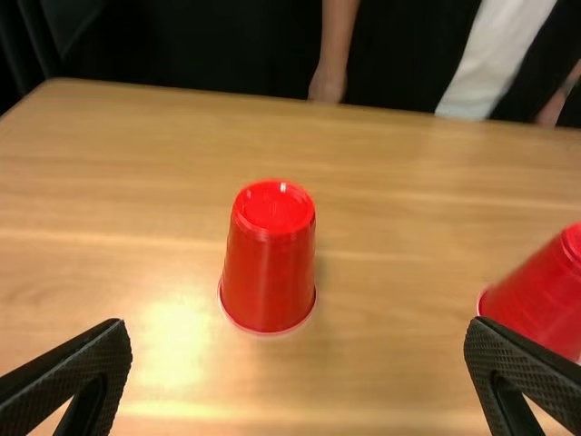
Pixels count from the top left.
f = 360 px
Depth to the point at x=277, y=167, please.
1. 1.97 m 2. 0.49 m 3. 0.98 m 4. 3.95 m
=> 2
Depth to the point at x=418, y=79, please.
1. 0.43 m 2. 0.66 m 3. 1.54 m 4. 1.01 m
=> 2
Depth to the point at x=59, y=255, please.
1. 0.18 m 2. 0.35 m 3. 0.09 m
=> 2
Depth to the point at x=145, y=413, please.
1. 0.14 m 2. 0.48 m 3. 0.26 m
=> 3
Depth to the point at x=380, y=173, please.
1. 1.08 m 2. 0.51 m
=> 2
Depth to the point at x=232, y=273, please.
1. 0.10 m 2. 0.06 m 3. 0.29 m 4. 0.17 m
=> 3
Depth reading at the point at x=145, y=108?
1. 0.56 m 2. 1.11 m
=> 1
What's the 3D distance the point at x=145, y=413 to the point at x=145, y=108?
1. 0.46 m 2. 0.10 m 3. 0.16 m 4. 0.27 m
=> 1
